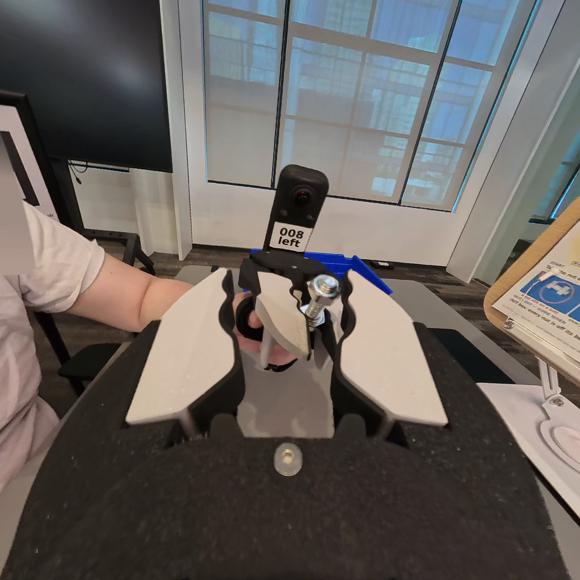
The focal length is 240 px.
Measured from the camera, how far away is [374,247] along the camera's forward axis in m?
3.139

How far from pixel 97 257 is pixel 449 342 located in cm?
66.7

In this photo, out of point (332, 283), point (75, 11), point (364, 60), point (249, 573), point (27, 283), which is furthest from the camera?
point (364, 60)

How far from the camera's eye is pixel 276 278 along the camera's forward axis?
0.632ft

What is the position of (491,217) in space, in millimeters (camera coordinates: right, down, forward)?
(2287, -824, 2760)

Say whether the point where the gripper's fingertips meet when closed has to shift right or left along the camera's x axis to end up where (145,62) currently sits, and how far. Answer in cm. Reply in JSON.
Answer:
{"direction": "left", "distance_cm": 70.2}

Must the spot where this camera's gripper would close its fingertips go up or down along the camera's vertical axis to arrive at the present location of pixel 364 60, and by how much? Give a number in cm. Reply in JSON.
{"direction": "up", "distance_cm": 219.2}

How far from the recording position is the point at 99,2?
3.517ft

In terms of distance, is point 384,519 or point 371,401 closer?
point 384,519

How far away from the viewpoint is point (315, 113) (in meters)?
2.487

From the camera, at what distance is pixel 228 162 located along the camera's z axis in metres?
2.600

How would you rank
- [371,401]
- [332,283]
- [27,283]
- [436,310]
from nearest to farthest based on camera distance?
[371,401]
[332,283]
[27,283]
[436,310]

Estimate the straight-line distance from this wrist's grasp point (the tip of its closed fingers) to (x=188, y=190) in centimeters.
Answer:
290.1

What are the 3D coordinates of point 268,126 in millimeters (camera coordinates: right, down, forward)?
(-219, -1676, 2497)

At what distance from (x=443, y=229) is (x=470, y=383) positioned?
3.675 meters

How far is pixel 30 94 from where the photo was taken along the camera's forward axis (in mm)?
1172

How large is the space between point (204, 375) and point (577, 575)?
40.4 cm

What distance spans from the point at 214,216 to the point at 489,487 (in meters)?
3.007

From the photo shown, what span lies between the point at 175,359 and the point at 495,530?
0.259 feet

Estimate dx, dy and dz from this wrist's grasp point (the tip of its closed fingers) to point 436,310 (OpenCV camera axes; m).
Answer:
(0.394, 0.065, 0.512)

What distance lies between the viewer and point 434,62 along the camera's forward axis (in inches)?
94.23

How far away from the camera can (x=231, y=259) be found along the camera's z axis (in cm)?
273.6

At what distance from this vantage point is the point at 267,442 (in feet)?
0.168

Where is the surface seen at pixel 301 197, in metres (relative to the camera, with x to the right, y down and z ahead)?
(0.010, -0.083, 0.219)

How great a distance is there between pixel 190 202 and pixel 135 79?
151.3 cm

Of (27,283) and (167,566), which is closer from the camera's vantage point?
(167,566)

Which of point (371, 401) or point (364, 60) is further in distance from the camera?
point (364, 60)
